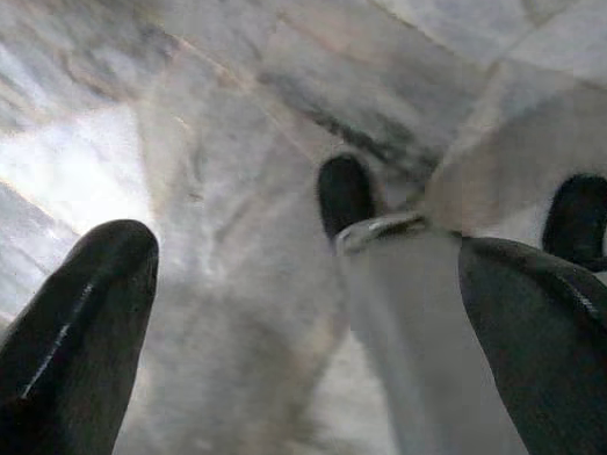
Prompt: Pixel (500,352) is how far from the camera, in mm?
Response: ~90 mm

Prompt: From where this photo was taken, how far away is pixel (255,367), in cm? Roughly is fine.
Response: ~68 cm

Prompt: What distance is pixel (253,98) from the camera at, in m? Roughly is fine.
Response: ~0.60 m

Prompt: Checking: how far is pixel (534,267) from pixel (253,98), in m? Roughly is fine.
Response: ~0.56 m

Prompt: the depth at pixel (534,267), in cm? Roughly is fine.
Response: ~8 cm

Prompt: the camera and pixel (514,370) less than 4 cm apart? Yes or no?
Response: No

